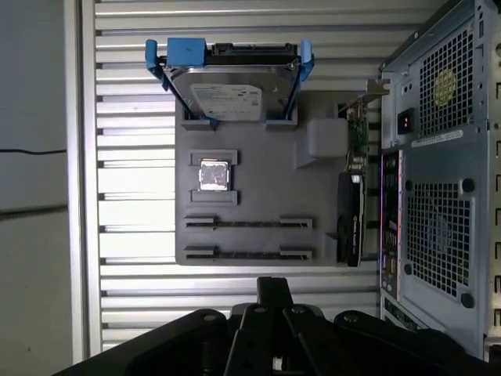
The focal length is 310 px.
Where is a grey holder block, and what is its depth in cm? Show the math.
Pixel: (200, 197)
Opposite edges: (189, 198), (237, 198)
Size in the image = 237 - 189 = 48 px
Real size ≈ 5.5 cm
Distance = focal length × real size / size in the image = 310 × 5.5 / 48 = 35.5 cm
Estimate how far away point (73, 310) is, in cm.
37.2
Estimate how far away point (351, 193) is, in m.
0.294
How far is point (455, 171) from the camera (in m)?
0.231
